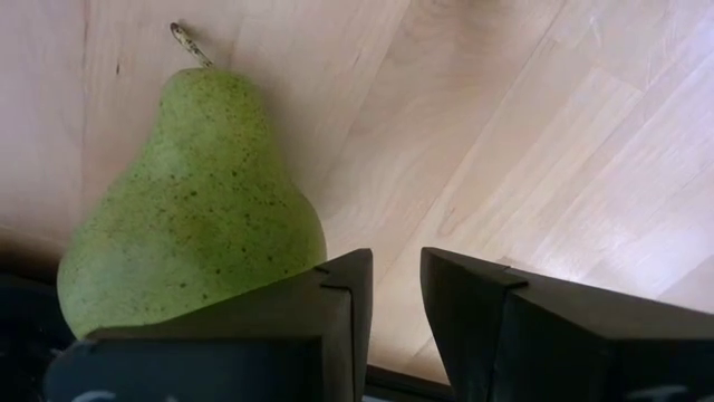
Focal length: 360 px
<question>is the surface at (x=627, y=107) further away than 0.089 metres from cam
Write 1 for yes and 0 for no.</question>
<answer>1</answer>
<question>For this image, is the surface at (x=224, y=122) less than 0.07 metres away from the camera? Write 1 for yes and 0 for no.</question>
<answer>0</answer>
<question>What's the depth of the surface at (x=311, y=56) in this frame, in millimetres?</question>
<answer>121 millimetres</answer>
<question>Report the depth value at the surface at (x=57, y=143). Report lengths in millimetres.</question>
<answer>137 millimetres</answer>
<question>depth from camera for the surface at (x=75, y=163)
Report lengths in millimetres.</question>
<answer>142 millimetres</answer>
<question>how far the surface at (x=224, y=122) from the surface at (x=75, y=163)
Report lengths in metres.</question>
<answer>0.086 metres</answer>
